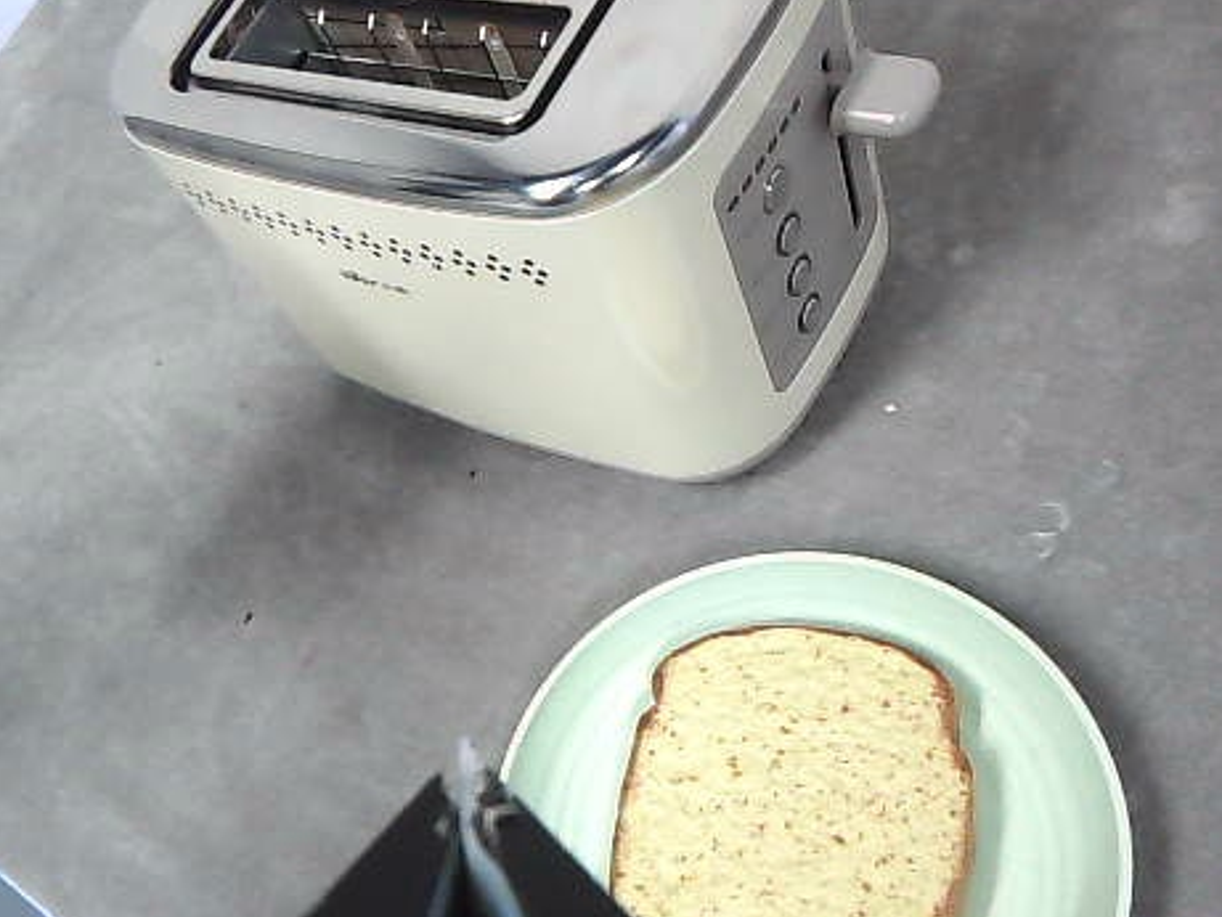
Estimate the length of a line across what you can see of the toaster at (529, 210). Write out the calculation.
Physical span: about 26.0 cm
Edges: (197, 210), (884, 210)
Apparent span = 884 - 197 = 687 px
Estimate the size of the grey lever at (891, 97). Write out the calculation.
Physical span: about 2.8 cm
Edges: (841, 91), (933, 102)
Apparent span = sqrt((933 - 841)^2 + (102 - 91)^2) = 93 px
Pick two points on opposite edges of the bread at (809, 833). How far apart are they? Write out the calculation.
Physical span: about 11.3 cm
Edges: (618, 823), (970, 843)
Apparent span = sqrt((970 - 618)^2 + (843 - 823)^2) = 353 px
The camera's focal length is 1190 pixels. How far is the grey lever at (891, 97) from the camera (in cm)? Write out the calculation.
Depth = focal length * physical span / apparent span = 1190 * 2.8 / 93 = 35.8 cm
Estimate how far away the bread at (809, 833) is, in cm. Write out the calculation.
Depth = focal length * physical span / apparent span = 1190 * 11.3 / 353 = 38.1 cm
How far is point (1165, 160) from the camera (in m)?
0.467
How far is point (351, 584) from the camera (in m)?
0.535
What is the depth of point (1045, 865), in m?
0.372
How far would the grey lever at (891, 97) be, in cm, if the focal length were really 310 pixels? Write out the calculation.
Depth = focal length * physical span / apparent span = 310 * 2.8 / 93 = 9.3 cm
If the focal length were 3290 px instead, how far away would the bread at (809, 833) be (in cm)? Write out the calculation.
Depth = focal length * physical span / apparent span = 3290 * 11.3 / 353 = 105.3 cm
